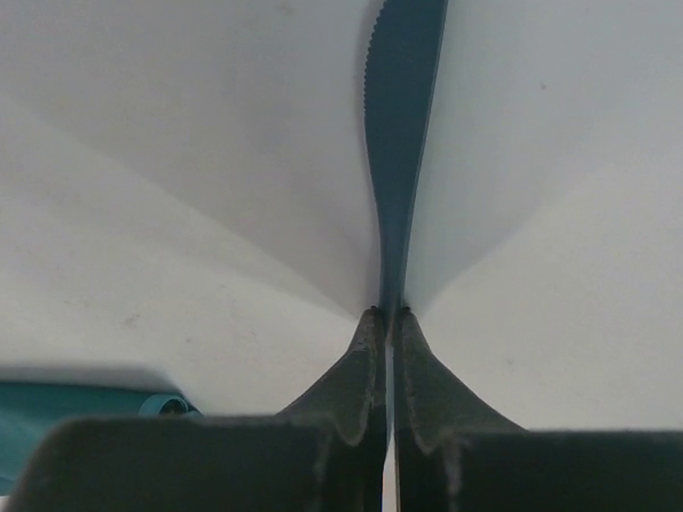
distance camera to point (583,353) ... 14.0 cm
less depth (point (375,267) vs point (118,63)) ... point (118,63)
camera-to-point (662,143) distance ... 9.3 cm
point (511,267) z-depth ... 12.5 cm
spatial distance point (583,353) to point (511,267) ... 4.1 cm
camera depth of point (382,250) ... 13.1 cm
3D distance between point (662,143) and point (118,63) ... 11.7 cm
